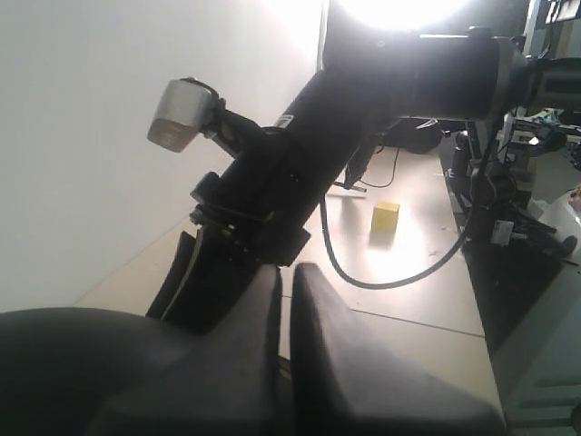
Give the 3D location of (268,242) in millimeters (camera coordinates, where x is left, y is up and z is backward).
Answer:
(17, -37, -375)

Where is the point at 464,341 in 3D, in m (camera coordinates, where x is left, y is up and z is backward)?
(-0.289, -0.236, -0.742)

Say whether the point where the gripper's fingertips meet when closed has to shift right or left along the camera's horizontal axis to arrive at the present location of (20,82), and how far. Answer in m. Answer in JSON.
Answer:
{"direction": "left", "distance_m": 0.352}

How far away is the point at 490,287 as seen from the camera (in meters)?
1.190

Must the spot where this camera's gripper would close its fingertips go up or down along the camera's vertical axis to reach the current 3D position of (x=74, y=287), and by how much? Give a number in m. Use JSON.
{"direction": "down", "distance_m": 0.120}

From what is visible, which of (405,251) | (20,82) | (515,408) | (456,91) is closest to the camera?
(456,91)

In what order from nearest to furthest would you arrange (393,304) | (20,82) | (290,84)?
1. (20,82)
2. (393,304)
3. (290,84)

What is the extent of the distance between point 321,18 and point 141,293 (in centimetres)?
161.8

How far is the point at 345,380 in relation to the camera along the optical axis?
0.208 ft

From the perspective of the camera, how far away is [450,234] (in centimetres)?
111.6

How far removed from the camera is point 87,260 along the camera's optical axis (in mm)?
781

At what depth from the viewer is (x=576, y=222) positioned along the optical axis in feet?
3.688

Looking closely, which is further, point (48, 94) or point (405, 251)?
point (405, 251)

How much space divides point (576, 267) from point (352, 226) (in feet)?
1.751

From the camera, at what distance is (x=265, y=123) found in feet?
5.113

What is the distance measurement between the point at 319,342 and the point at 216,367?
0.062 ft

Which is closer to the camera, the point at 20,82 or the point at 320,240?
the point at 20,82

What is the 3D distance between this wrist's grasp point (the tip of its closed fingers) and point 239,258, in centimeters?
24.4

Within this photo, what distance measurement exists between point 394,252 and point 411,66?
2.255 ft

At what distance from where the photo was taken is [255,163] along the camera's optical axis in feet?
1.236

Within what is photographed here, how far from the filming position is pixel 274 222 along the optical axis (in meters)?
0.377

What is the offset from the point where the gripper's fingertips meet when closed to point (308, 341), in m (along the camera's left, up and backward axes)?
(-0.002, 0.005, 0.035)

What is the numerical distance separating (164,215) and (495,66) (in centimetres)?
78.3

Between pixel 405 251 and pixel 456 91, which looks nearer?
pixel 456 91

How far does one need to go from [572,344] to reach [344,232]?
0.621 metres

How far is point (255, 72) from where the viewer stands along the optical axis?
1385mm

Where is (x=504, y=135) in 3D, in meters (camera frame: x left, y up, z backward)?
(-0.583, 0.167, -1.217)
